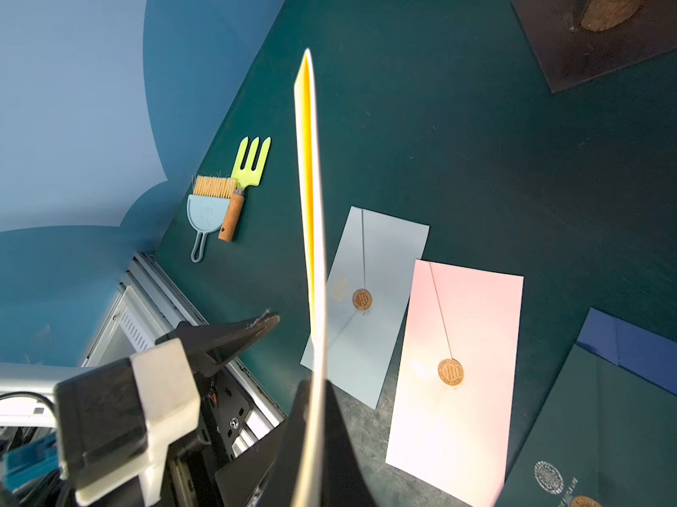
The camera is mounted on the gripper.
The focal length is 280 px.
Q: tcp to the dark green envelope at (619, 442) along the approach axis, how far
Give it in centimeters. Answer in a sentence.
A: The approach-axis offset between the TCP and the dark green envelope at (619, 442) is 8.8cm.
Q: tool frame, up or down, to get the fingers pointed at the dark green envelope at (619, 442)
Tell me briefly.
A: Go down.
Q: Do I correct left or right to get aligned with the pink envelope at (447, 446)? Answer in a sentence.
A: Relative to the gripper, the pink envelope at (447, 446) is on the right.
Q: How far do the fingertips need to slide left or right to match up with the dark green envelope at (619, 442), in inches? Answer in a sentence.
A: The side offset from the fingertips to the dark green envelope at (619, 442) works out to 10.7in right.
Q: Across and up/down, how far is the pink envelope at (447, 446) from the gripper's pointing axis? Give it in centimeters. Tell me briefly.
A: The gripper should go 15.0cm right and 23.5cm down.
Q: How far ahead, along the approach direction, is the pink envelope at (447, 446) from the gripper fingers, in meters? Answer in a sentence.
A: Depth-wise, along the approach, the pink envelope at (447, 446) lies in front of the fingers by 0.118m.
